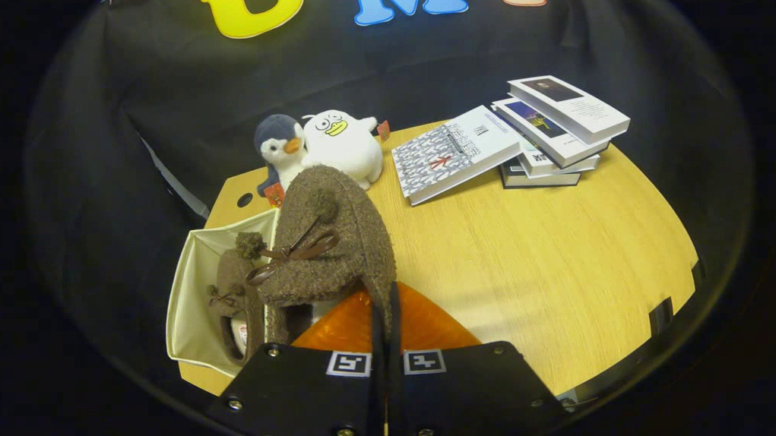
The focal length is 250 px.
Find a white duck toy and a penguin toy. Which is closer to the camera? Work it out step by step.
White duck toy: at (340, 142), depth: about 44.6 cm
Penguin toy: at (279, 136), depth: about 39.4 cm
Comparison: 39.4 < 44.6
Closer to the camera: penguin toy
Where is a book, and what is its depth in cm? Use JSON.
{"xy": [448, 155], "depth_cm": 45.6}
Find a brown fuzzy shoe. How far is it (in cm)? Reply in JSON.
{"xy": [350, 256], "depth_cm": 13.7}
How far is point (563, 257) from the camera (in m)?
0.300
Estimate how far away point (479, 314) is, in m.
0.282
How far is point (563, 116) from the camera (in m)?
0.367
